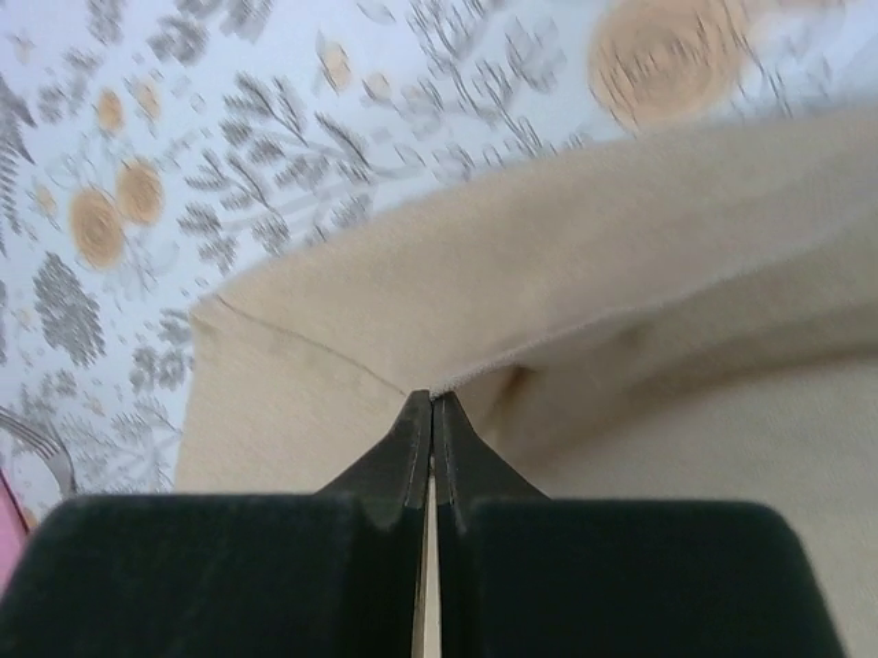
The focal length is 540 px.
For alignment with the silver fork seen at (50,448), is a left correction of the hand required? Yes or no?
yes

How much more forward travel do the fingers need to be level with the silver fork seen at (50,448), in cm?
7.8 cm

